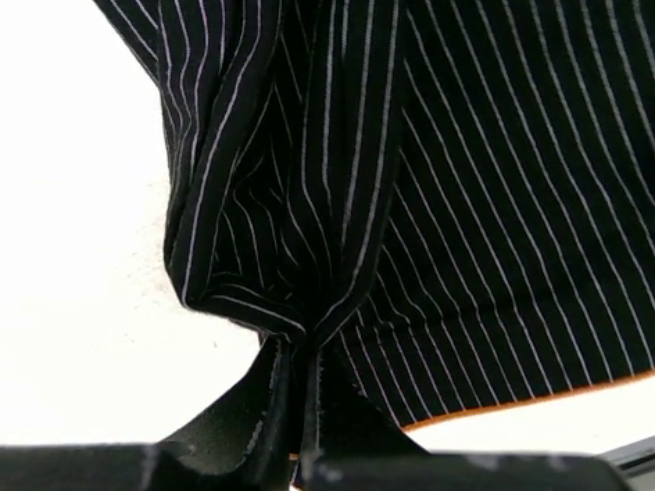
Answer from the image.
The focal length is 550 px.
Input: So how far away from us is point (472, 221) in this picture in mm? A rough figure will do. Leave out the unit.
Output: 149
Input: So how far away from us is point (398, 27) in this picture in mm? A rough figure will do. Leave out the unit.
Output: 122
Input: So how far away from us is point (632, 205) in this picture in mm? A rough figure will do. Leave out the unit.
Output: 147
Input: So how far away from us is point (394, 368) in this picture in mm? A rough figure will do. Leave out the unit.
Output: 164
